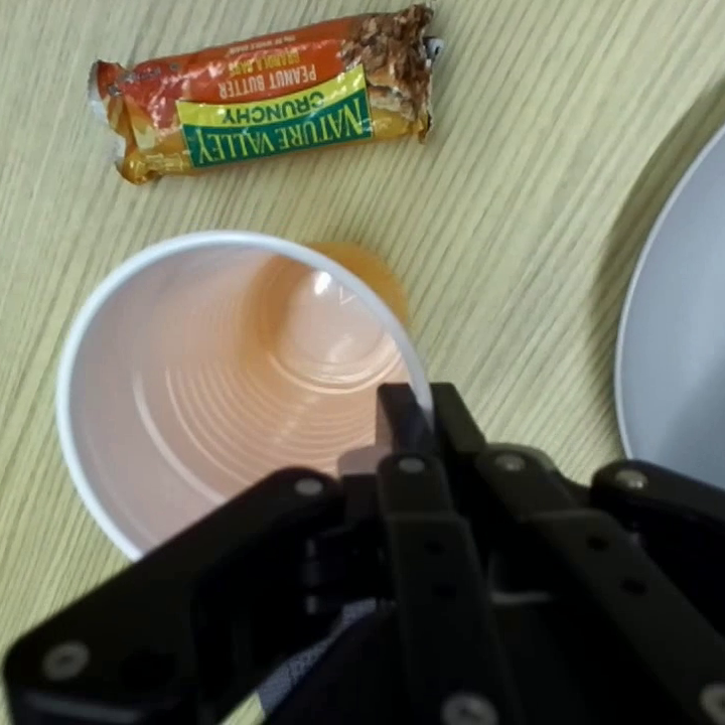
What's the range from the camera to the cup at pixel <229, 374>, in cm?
Roughly 24.5 cm.
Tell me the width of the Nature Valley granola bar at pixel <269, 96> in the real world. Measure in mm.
41 mm
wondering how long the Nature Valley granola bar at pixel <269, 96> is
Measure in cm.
My estimate is 11.8 cm.
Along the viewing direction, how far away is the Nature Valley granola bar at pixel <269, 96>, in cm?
26.1 cm, roughly.
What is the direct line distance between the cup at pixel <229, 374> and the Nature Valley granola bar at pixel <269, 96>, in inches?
Looks like 3.9 in.
